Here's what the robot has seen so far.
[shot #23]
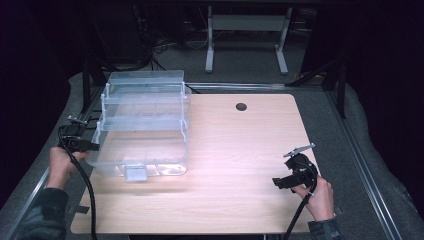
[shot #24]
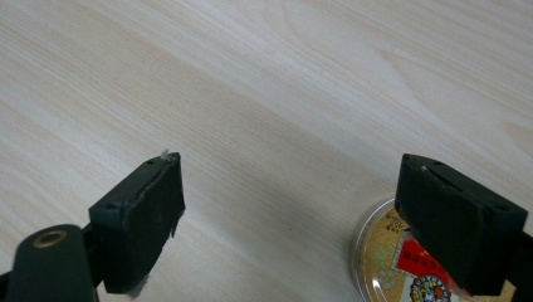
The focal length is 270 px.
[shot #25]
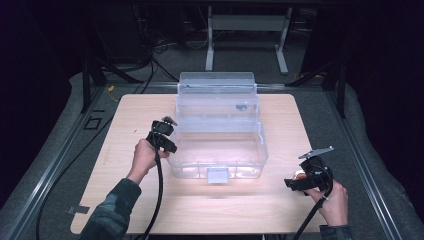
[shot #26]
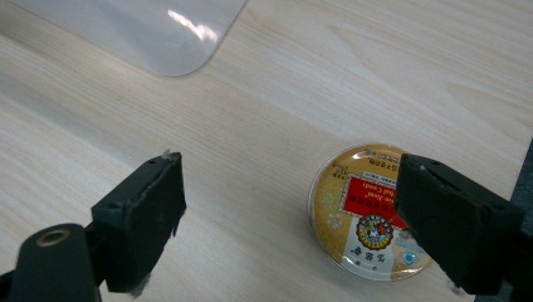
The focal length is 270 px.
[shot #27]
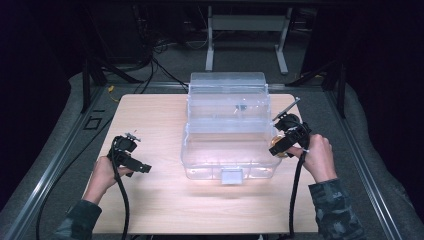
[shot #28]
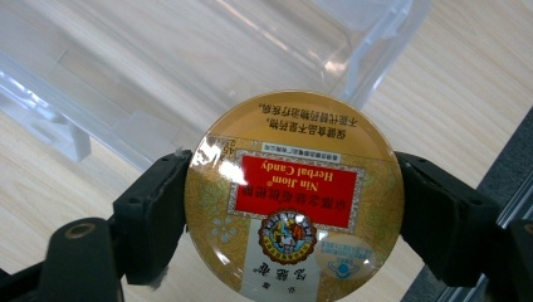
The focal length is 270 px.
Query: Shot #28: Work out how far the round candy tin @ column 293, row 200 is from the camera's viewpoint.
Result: 8.2 cm
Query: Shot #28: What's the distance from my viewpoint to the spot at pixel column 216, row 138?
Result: 8.3 cm
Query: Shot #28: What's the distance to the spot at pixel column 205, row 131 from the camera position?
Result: 24.6 cm
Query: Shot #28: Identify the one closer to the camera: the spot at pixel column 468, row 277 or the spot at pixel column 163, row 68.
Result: The spot at pixel column 468, row 277
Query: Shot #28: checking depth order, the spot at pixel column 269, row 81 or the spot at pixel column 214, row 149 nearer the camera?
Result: The spot at pixel column 214, row 149
